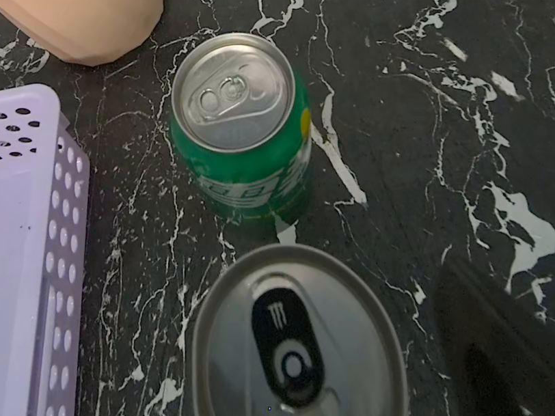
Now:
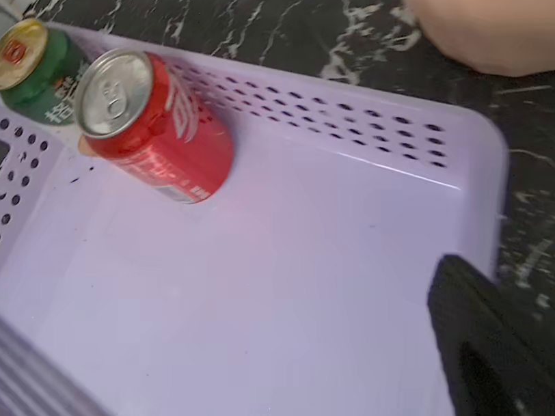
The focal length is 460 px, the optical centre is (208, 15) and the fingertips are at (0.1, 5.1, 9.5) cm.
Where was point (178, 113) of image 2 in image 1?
out of view
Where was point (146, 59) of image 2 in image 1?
out of view
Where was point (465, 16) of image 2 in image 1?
[36, 19]
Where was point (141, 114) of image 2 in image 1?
out of view
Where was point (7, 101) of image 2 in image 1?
out of view
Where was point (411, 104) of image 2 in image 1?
out of view
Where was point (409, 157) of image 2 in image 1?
[18, 154]
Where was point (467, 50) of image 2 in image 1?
[67, 50]
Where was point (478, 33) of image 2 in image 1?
[57, 31]
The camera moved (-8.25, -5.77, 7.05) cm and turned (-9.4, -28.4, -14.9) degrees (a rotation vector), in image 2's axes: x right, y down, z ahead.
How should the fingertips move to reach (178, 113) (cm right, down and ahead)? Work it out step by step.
Match in image 1: out of view, so can't triangulate
Depth ~ 27.1 cm
Right of the camera ~ -1.8 cm
Down from the camera ~ 5.4 cm
From the fingertips = (right, down, depth) - fingertips = (-1.8, 5.4, 27.1) - (0.1, 5.1, 9.5) = (-1.9, 0.3, 17.6) cm
Would the fingertips close on that exact spot? no
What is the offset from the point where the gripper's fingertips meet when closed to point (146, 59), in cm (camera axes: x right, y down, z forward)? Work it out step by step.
Match in image 1: out of view, so can't triangulate
Depth ~ 27.4 cm
Right of the camera = (x - centre x) * depth / focal length = (146 - 208) * 27.4 / 460 = -3.7 cm
Down from the camera = (y - centre y) * depth / focal length = (59 - 15) * 27.4 / 460 = 2.6 cm
From the fingertips = (right, down, depth) - fingertips = (-3.7, 2.6, 27.4) - (0.1, 5.1, 9.5) = (-3.8, -2.5, 17.9) cm
Would the fingertips close on that exact spot? no
